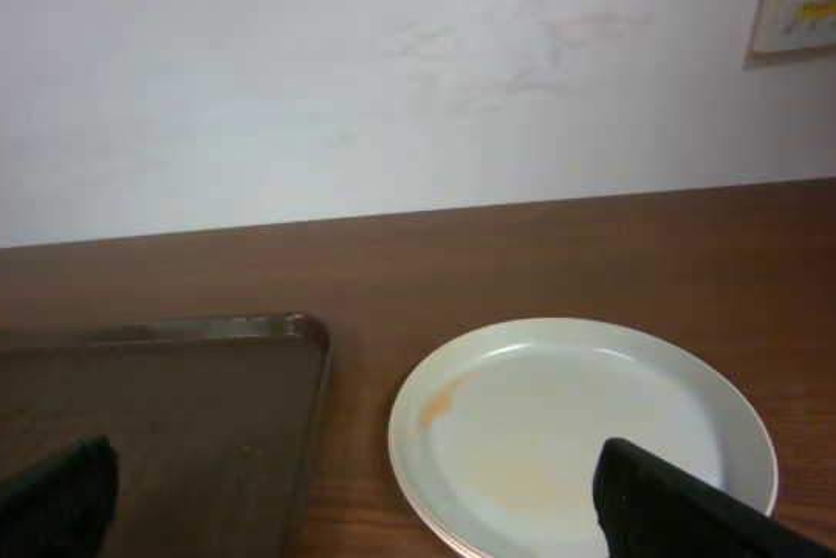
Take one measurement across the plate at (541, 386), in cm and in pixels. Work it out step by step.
Physical size ≈ 19.6 cm
Edges: (389, 437), (768, 437)
Size in the image = 768 − 389 = 379 px
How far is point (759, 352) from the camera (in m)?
0.335
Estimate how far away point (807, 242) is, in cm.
44.3
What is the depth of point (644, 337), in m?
0.327
